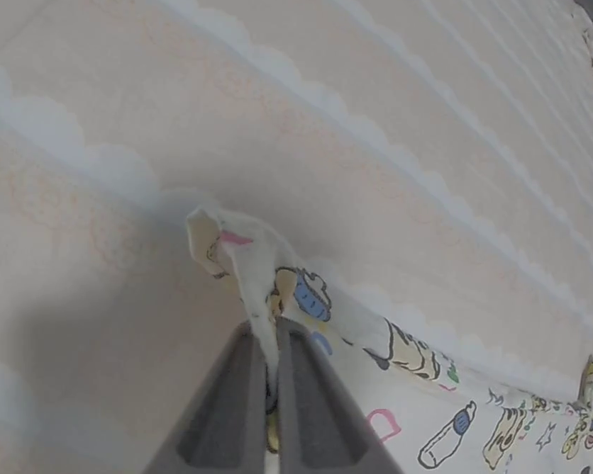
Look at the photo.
Q1. distance camera the surface at 284,208
A1. approx. 145 mm

Q2. camera to the surface at 92,420 distance pls
A2. approx. 97 mm

Q3. Guess how far the surface at 44,443 is from the lens.
A3. approx. 88 mm

Q4. The surface at 92,420 and the surface at 451,301: distance?
A4. approx. 176 mm

Q5. What's the range from the camera to the surface at 451,301?
A5. approx. 200 mm

Q6. What's the camera depth reading for the surface at 492,429?
A6. approx. 185 mm

